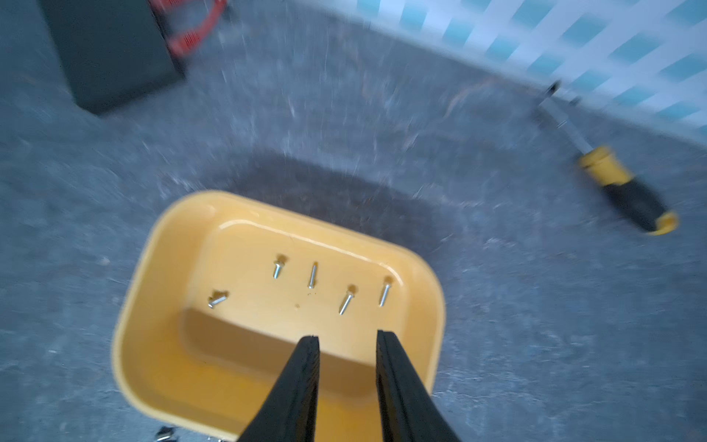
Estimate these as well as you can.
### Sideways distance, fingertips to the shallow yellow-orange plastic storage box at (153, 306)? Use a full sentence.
The off-center distance of the shallow yellow-orange plastic storage box at (153, 306) from the gripper centerline is 17.3 cm left.

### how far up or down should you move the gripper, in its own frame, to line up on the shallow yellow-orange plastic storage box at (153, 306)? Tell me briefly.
Move the gripper 7.7 cm down.

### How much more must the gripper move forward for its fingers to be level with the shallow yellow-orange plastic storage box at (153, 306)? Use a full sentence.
Projected onto the approach axis, the distance from the fingertips to the shallow yellow-orange plastic storage box at (153, 306) comes to 9.6 cm.

